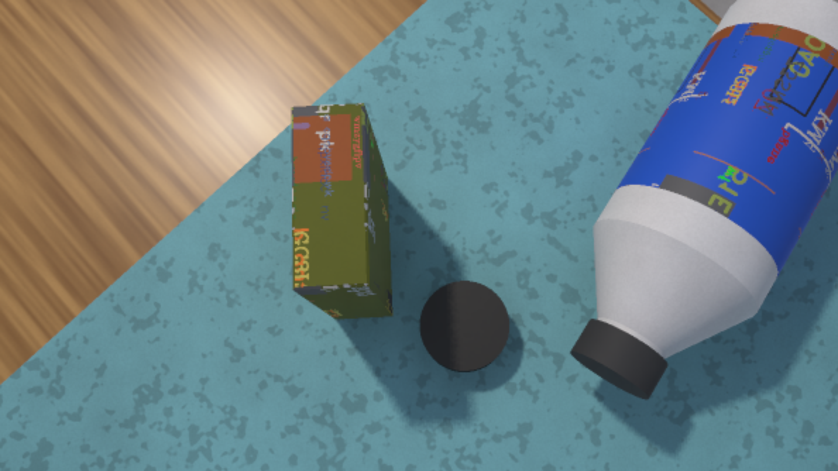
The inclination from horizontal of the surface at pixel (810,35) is 9°.
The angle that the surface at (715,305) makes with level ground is 47°.
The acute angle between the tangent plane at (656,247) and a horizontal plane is 39°.
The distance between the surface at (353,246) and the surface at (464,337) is 7.2 centimeters.
